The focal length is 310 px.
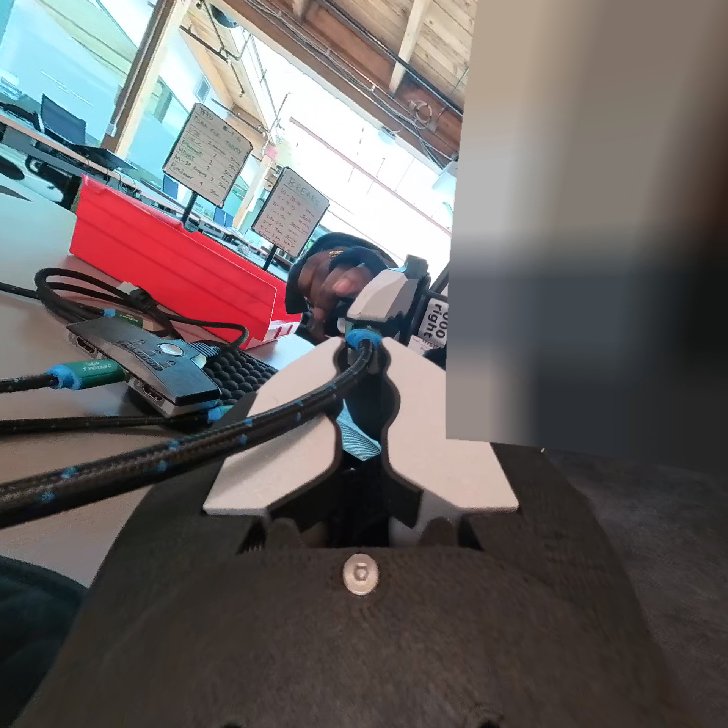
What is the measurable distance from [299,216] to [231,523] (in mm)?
1623

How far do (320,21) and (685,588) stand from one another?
5.261 meters

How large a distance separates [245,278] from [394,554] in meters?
0.407

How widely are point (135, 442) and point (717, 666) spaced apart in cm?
27.2

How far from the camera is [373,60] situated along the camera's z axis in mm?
3600

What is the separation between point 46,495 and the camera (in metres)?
0.047

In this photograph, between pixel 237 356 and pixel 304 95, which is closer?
pixel 237 356

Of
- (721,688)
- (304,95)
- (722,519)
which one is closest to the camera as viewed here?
(721,688)

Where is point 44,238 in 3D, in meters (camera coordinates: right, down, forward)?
(-0.431, -0.169, 0.412)

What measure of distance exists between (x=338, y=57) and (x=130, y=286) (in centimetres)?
463.8

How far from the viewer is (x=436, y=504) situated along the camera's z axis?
0.065m

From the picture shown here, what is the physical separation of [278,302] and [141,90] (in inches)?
188.72

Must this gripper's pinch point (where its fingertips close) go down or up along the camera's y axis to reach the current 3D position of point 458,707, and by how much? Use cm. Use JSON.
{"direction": "down", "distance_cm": 5.2}

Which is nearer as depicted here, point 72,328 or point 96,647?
point 96,647

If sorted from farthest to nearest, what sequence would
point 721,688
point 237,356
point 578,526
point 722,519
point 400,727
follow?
point 237,356, point 722,519, point 721,688, point 578,526, point 400,727

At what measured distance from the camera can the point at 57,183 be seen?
2.718 meters

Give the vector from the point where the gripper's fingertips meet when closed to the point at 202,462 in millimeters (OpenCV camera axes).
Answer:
(-33, 30, -81)

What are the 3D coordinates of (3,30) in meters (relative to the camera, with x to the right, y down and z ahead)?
(-3.894, -3.595, 3.297)

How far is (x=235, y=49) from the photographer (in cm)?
446.9

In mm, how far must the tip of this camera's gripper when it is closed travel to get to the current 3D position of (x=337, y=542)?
128

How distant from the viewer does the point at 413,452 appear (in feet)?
0.244

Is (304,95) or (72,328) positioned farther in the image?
(304,95)

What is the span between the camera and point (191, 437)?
0.063 meters

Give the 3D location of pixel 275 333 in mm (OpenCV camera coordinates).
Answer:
(-148, -51, 508)

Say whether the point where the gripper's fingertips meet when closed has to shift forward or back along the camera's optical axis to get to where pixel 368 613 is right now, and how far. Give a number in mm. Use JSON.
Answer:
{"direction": "back", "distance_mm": 98}

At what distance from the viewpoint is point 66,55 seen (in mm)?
3825

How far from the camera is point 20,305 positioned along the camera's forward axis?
0.812ft
